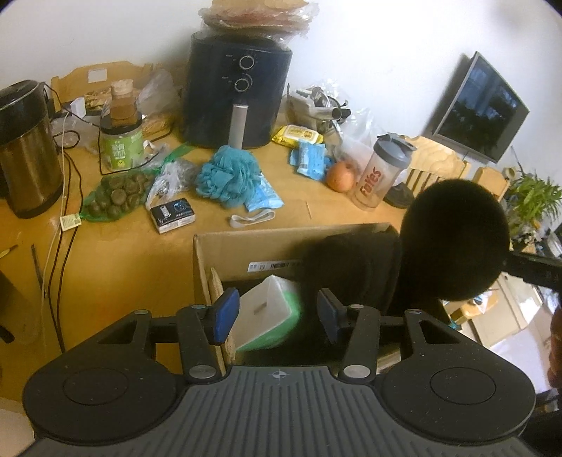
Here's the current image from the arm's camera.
The camera sees the tissue pack located at (173, 214) at a depth of forty-three centimetres.
When the shaker bottle located at (381, 172) and the open cardboard box located at (211, 253) are compared by camera distance, the farther is the shaker bottle.
The depth of the wooden table located at (134, 253) is thirty-nine centimetres.
The depth of pixel (384, 101) is one hundred four centimetres.
From the lens, the black air fryer located at (237, 95) is about fifty-two centimetres away.
From the lens, the apple located at (340, 176) is about sixty-one centimetres away.
The camera sees pixel (499, 293) at a depth of one hundred four centimetres.
